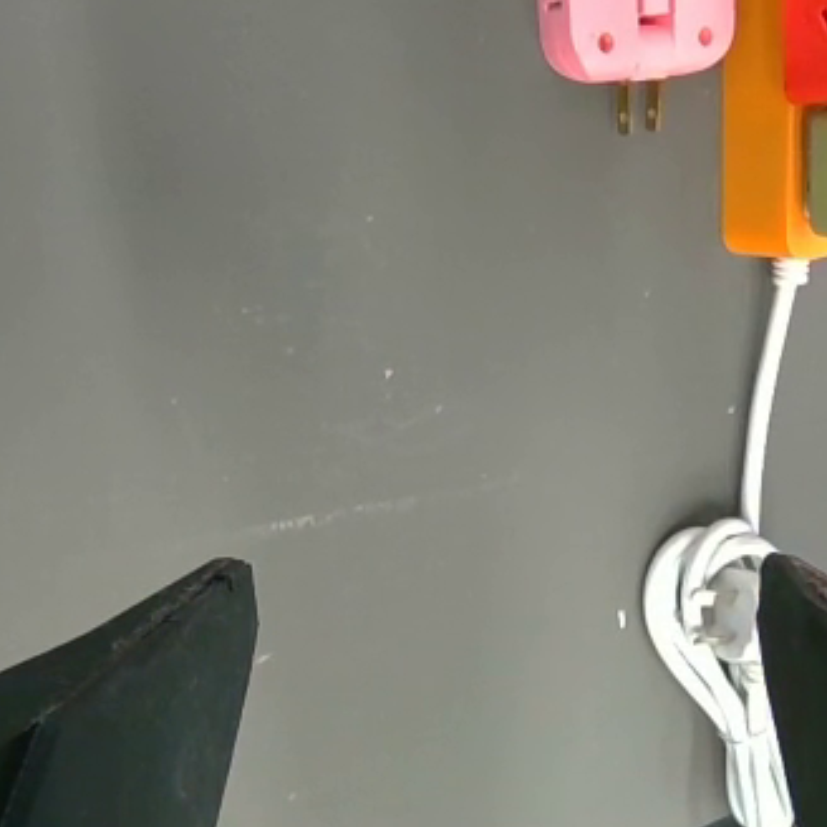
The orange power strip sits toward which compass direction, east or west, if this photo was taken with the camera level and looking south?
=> west
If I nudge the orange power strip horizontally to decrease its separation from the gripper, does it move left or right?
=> left
